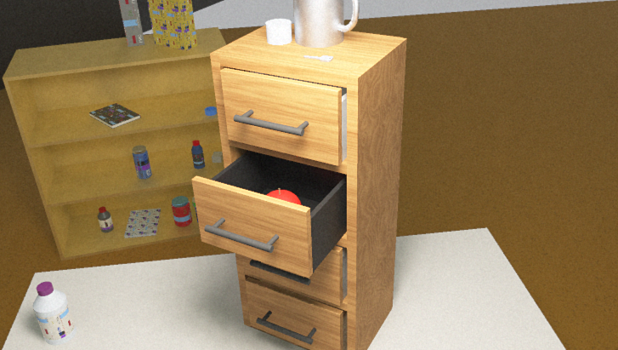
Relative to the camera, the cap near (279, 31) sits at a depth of 94 cm.
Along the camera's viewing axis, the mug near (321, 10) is 90 cm out.
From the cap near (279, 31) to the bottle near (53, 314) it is 72 cm.
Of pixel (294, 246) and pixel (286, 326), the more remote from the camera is pixel (286, 326).
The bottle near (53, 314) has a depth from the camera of 116 cm.
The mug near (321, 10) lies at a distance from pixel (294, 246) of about 36 cm.
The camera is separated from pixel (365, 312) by 109 cm.
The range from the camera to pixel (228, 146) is 100 cm.
